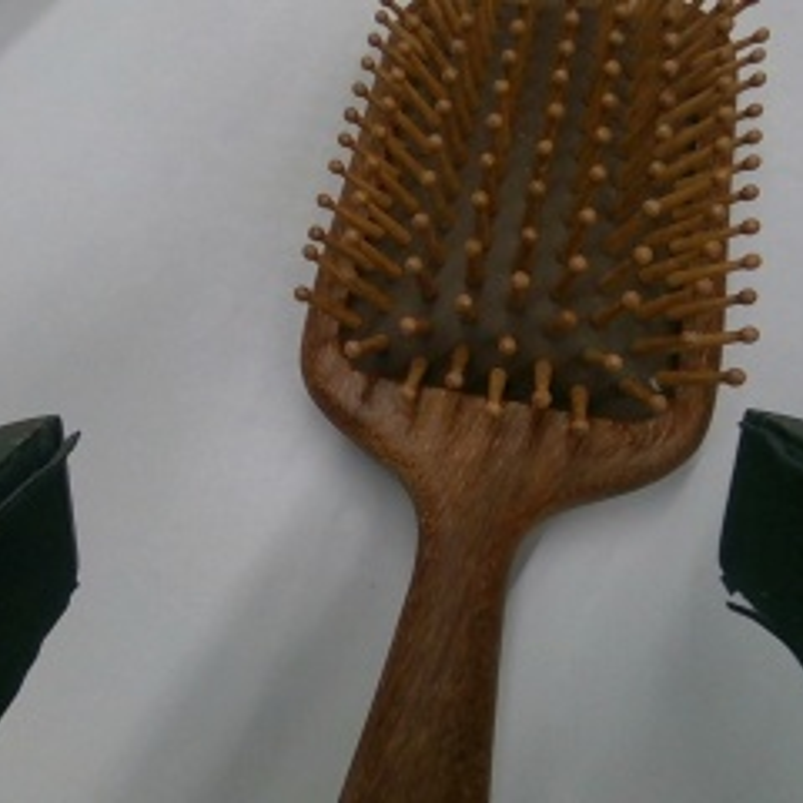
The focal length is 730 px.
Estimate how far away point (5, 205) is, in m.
0.192
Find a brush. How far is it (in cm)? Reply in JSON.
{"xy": [526, 249], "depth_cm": 13.6}
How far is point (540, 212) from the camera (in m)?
0.144
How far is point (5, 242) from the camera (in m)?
0.187
